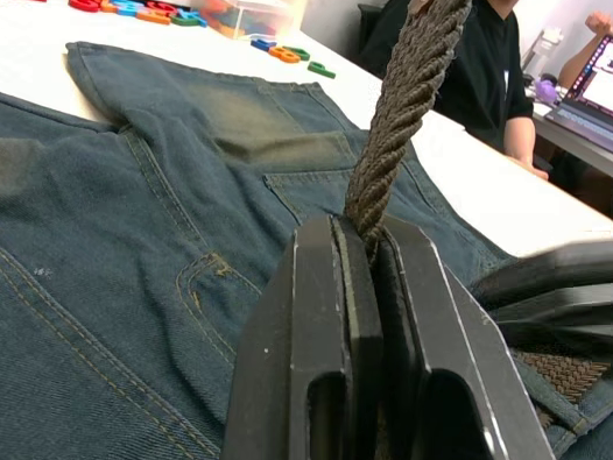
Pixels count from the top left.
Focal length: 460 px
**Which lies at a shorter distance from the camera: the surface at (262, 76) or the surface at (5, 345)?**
the surface at (5, 345)

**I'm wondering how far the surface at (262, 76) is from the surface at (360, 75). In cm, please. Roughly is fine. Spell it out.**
twenty-four centimetres

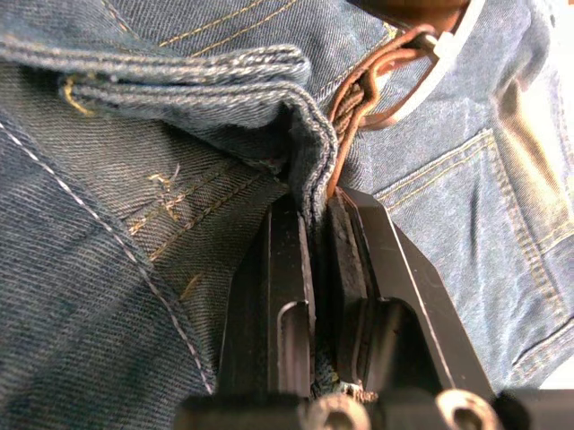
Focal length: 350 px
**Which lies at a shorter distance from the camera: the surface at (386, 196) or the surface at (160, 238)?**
the surface at (160, 238)

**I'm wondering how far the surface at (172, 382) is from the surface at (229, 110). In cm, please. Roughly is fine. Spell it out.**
six centimetres

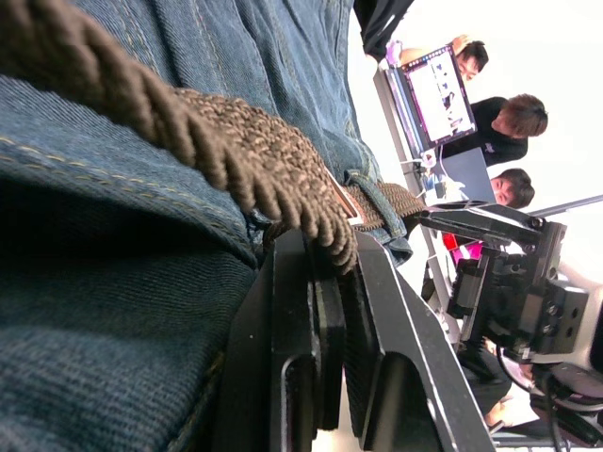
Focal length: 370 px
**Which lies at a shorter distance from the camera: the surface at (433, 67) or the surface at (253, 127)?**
the surface at (253, 127)

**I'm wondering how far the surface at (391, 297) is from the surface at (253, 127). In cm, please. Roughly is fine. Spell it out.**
four centimetres

